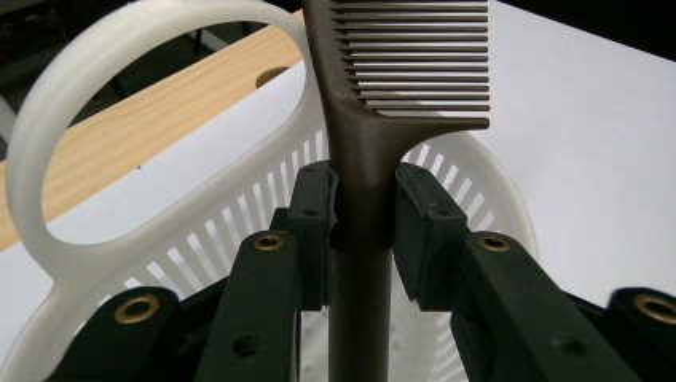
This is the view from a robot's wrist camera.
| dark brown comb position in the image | (361, 150) |
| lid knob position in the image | No lid knob in this image. |
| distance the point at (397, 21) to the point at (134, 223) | 18.2 cm. |
